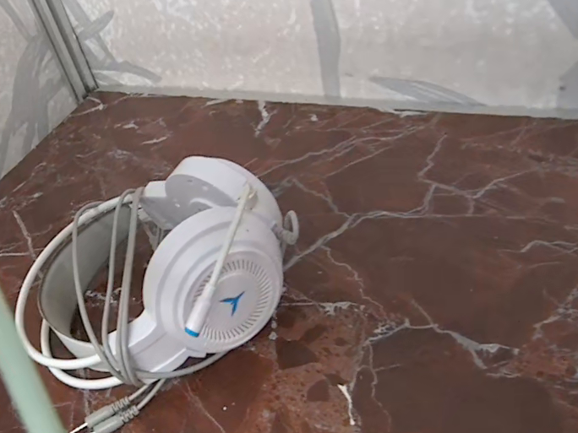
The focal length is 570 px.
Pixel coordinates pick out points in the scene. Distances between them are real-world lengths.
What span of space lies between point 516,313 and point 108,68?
61.7 cm

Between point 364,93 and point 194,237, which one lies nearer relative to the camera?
point 194,237

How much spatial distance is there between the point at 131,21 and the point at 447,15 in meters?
0.375

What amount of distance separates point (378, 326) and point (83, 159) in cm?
40.7

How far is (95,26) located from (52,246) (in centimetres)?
39.8

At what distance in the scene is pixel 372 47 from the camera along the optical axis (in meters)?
0.607

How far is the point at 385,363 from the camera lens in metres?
0.392

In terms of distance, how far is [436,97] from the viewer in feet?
1.995

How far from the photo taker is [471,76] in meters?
0.582

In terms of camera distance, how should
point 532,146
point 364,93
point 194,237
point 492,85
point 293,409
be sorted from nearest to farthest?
1. point 194,237
2. point 293,409
3. point 532,146
4. point 492,85
5. point 364,93

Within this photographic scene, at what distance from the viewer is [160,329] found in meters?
0.364

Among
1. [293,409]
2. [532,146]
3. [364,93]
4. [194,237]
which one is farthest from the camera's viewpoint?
[364,93]

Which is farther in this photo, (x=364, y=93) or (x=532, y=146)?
(x=364, y=93)

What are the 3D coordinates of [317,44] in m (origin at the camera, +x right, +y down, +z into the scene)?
(0.020, -0.165, 0.629)

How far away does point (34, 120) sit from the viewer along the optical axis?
2.553ft

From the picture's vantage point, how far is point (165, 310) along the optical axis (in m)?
0.357

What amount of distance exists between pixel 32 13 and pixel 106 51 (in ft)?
0.379

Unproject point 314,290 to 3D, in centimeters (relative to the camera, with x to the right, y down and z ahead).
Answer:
(1.3, 5.2, 44.4)

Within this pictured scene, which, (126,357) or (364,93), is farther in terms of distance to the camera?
(364,93)

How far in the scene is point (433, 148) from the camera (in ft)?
1.753

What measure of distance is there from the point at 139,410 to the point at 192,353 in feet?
0.176

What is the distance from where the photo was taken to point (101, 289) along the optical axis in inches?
19.09

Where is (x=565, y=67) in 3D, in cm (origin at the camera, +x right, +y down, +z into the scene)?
(20.5, -11.0, 54.8)
